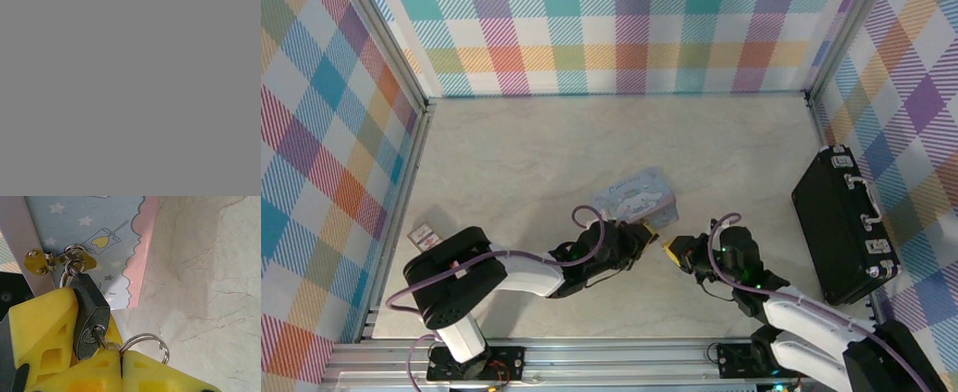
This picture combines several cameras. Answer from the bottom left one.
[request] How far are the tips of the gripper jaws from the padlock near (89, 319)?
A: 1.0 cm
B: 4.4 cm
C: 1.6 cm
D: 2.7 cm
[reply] D: 2.7 cm
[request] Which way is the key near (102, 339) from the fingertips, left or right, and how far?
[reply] Left: 0.9 cm
